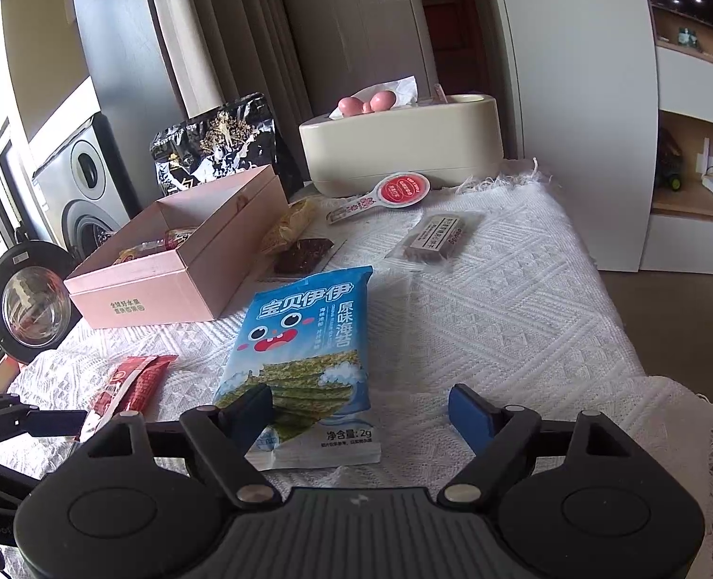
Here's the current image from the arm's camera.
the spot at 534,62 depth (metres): 0.683
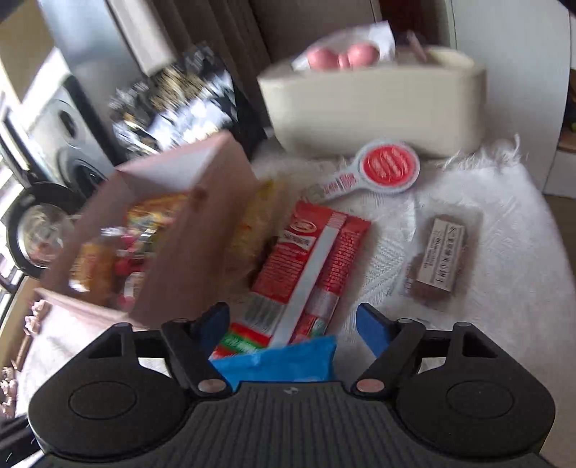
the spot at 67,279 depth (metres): 0.221
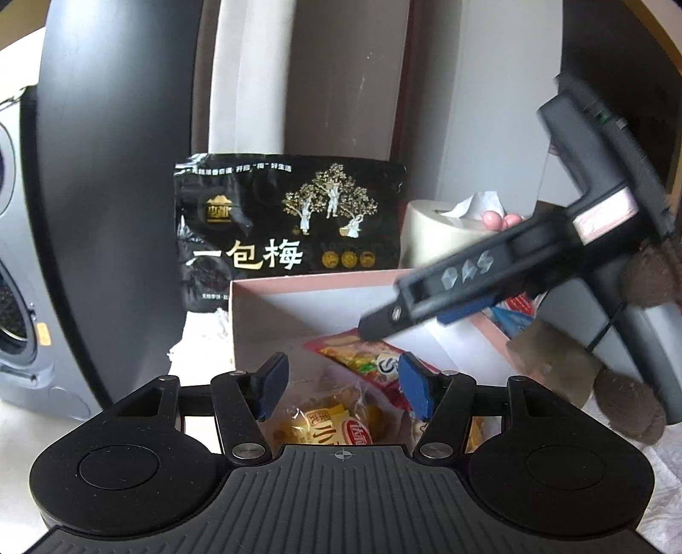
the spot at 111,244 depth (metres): 0.426
